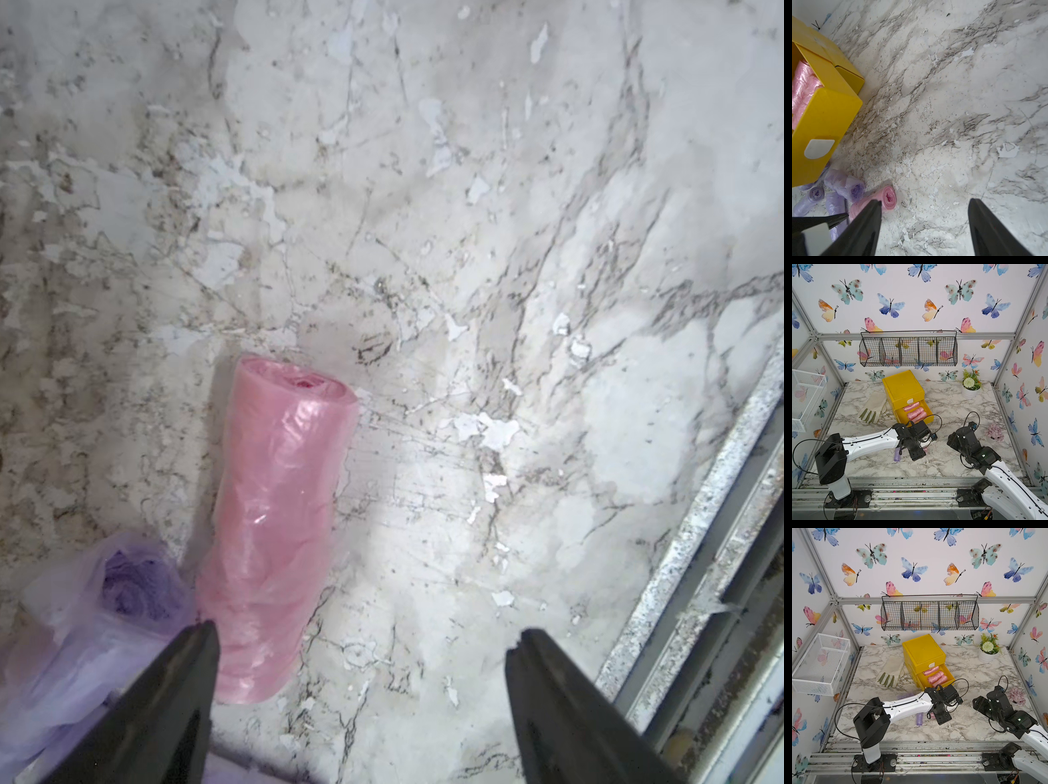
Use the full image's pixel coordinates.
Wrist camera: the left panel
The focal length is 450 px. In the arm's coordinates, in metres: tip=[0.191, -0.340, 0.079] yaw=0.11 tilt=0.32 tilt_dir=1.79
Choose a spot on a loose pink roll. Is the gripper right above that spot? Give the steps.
Loose pink roll: at (278, 523)
Spot straight below the gripper: (362, 512)
Offset right in the picture ≈ -0.023 m
Offset up in the picture ≈ 0.010 m, after correcting for the viewing angle (in raw pixels, the point is below the landing spot)
Picture right, in the arm's axes = (cos(yaw), sin(yaw)) = (cos(0.11), sin(0.11)) = (0.994, 0.110)
Picture up, in the arm's axes = (-sin(yaw), cos(yaw)) = (-0.110, 0.994)
Move = offset right * picture right + offset up * picture up = -0.023 * (0.994, 0.110) + 0.010 * (-0.110, 0.994) = (-0.024, 0.007) m
Goal = tip + move = (0.191, -0.340) + (-0.024, 0.007) = (0.167, -0.333) m
Distance to move = sqrt((-0.024)^2 + 0.007^2) = 0.025 m
Lined up (within 0.02 m)? 0.025 >= 0.02, so no
